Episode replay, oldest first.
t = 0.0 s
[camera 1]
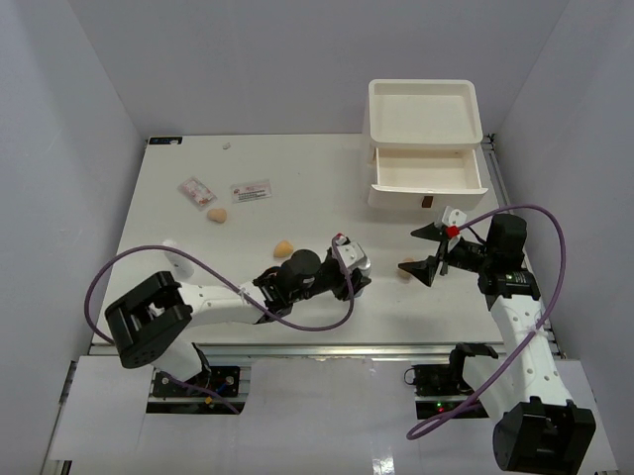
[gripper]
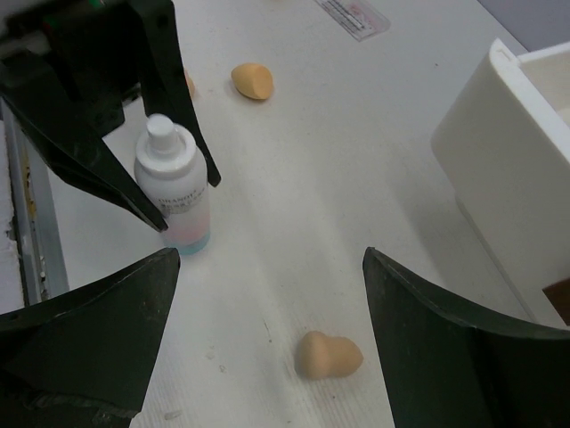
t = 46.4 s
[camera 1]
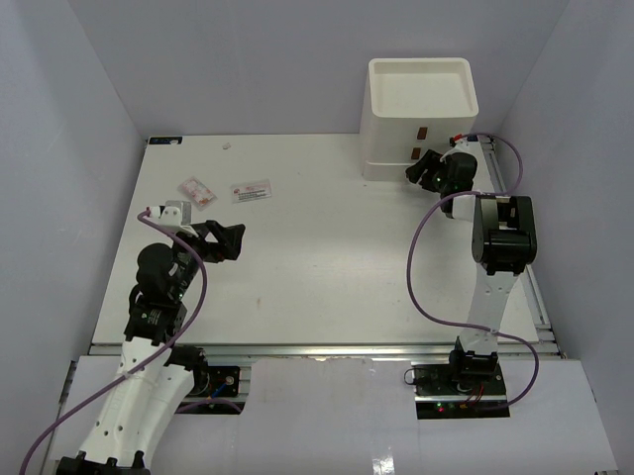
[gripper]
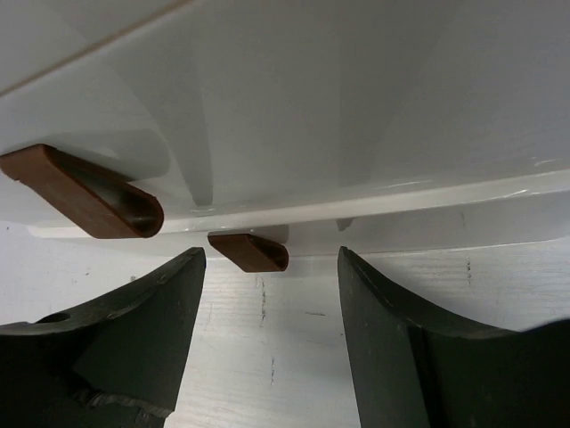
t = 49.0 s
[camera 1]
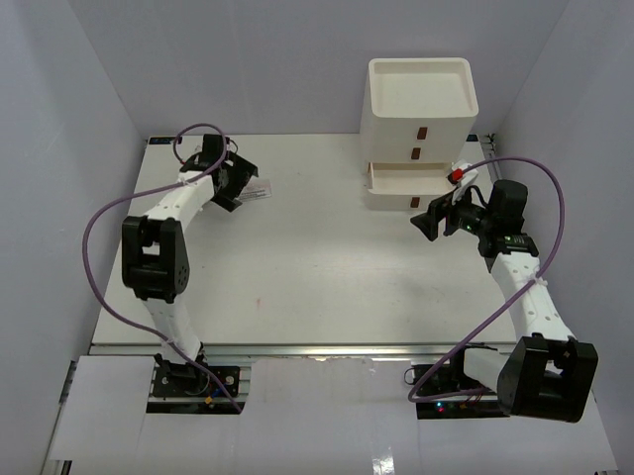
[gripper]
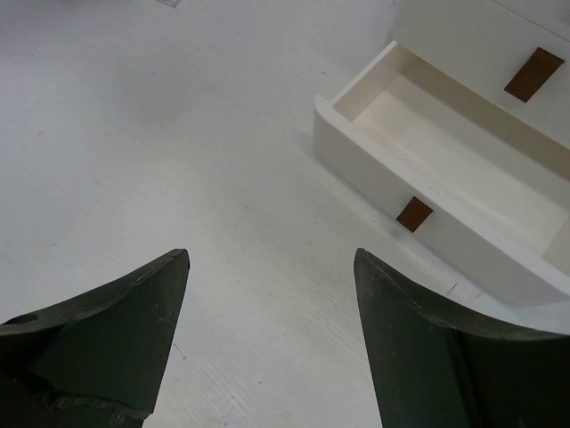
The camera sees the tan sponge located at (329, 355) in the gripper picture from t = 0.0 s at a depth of 28.5 centimetres.
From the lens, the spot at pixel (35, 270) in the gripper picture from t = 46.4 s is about 31.3 centimetres away.
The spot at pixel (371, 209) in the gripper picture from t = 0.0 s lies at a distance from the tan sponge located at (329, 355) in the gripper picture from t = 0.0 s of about 17.2 centimetres.
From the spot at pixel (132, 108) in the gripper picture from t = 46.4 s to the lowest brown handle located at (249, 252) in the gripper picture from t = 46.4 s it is 9.4 centimetres.
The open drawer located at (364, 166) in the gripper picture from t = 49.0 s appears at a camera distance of 31.8 centimetres.
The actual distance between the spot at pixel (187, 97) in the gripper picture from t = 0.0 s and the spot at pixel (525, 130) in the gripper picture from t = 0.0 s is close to 18.7 centimetres.
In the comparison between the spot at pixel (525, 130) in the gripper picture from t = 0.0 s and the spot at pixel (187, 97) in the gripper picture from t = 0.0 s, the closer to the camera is the spot at pixel (525, 130) in the gripper picture from t = 0.0 s.
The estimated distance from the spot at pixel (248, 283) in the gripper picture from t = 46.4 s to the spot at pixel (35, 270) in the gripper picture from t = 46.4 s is 23.6 centimetres.
